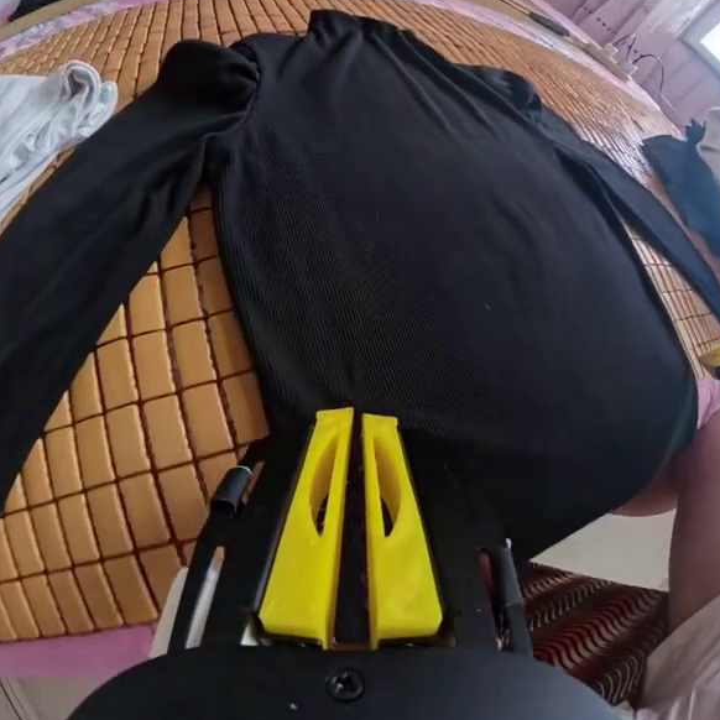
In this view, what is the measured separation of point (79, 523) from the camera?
0.571 ft

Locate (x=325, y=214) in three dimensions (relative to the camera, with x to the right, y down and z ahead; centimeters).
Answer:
(-2.8, -12.2, 28.1)

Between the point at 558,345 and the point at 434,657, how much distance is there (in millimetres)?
319

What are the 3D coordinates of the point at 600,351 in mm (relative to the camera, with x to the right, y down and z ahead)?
(251, -16, 316)

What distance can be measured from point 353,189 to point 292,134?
0.304ft

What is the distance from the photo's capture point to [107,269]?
0.222 meters

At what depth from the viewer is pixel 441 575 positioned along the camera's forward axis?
0.208ft

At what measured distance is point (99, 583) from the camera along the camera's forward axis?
163 mm

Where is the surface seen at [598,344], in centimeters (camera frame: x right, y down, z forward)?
(24.8, -2.3, 31.8)

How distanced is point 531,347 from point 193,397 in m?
0.279

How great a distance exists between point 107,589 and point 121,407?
127 millimetres

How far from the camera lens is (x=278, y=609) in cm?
5.6

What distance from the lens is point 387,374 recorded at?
0.827 feet

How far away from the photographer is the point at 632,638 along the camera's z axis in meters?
0.312

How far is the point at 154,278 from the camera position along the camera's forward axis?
239 millimetres

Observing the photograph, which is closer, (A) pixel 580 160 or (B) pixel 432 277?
(B) pixel 432 277

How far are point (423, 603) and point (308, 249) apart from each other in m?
0.256

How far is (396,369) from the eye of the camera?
255 millimetres

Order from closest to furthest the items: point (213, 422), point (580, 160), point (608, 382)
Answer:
point (213, 422) → point (608, 382) → point (580, 160)

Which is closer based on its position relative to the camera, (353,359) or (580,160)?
(353,359)

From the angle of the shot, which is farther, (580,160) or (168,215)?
(580,160)

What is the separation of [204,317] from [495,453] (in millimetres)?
244

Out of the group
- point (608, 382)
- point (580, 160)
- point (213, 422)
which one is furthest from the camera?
point (580, 160)
